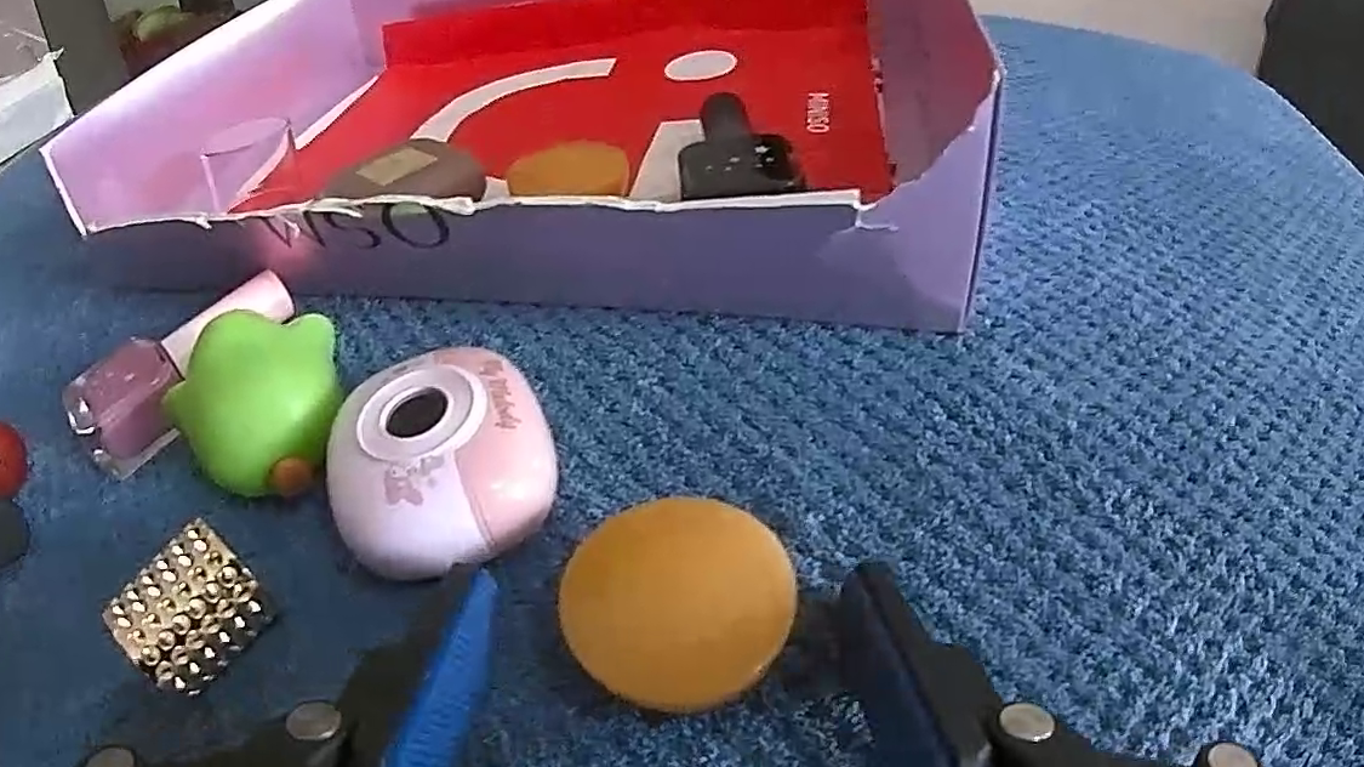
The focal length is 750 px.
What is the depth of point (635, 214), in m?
0.160
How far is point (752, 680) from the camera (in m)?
0.105
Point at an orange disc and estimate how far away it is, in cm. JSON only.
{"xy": [680, 595], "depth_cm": 11.0}
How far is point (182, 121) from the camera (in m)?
0.264
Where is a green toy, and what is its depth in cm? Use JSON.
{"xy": [256, 403], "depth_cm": 14.2}
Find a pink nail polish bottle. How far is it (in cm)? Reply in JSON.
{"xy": [115, 408], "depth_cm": 16.0}
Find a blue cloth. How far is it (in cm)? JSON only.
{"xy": [1226, 469], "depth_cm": 13.3}
